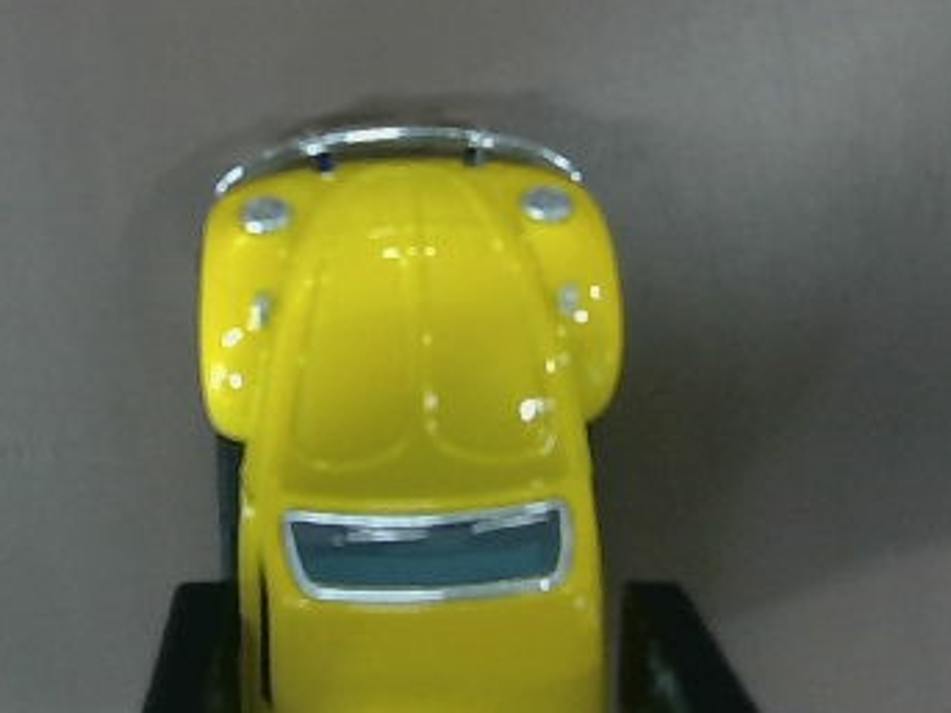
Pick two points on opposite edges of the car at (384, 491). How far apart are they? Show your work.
Real span ≈ 4.0 cm
Edge pixels: (237, 491), (591, 491)
Span in the image = 591 - 237 = 354 px
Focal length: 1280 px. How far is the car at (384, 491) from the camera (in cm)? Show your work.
Depth = focal length · real span / span in the image = 1280 · 4.0 / 354 = 14.5 cm
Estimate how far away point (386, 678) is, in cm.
14.1
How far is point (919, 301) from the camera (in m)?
0.17
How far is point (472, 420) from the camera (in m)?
0.14
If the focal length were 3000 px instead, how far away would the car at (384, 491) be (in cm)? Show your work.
Depth = focal length · real span / span in the image = 3000 · 4.0 / 354 = 33.9 cm
